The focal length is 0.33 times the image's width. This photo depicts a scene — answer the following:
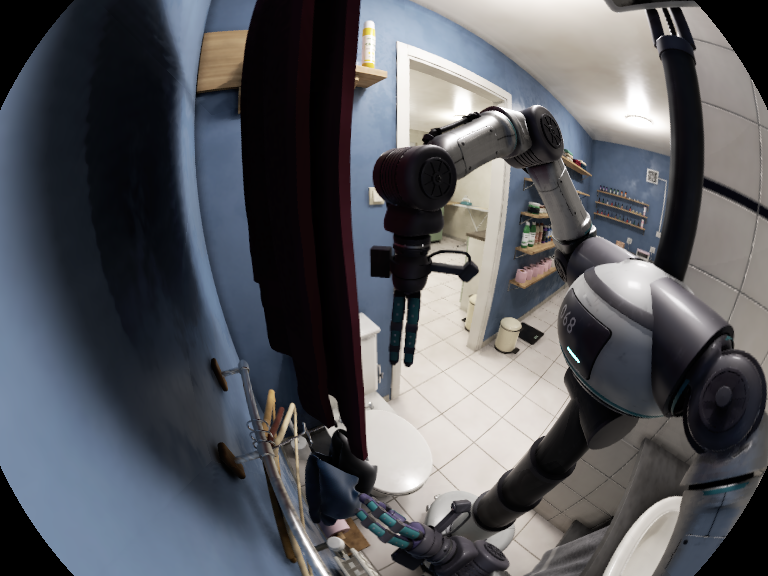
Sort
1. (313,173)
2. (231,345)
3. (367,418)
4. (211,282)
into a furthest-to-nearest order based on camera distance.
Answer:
(367,418) > (231,345) > (211,282) > (313,173)

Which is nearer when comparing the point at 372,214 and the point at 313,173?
the point at 313,173

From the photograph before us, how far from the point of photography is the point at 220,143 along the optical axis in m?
0.636

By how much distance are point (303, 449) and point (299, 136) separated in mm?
1480

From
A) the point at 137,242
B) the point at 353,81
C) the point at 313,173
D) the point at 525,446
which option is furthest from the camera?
the point at 525,446

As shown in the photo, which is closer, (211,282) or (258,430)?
(258,430)

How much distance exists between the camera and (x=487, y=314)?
6.495ft

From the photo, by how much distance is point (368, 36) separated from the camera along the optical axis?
0.628m

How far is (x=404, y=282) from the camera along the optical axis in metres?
0.242

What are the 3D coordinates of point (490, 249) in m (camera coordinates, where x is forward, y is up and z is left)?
(1.761, 0.285, -0.788)

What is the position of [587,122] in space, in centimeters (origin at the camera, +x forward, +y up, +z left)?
(192.6, 201.5, -247.8)

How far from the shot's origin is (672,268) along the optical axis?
0.527ft

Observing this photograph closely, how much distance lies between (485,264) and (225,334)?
1.740 meters

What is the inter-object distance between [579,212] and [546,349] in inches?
90.38

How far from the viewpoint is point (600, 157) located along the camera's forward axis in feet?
8.292

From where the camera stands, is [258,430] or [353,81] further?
[258,430]

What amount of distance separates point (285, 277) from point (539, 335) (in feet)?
8.887

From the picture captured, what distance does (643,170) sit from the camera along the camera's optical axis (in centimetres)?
199.0

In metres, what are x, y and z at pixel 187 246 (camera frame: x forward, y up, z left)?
(0.444, 0.092, 0.436)

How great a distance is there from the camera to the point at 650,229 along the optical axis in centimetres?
215.8

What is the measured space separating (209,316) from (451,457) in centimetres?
142.7

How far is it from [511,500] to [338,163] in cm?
70.1

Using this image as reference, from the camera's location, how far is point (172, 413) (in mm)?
171
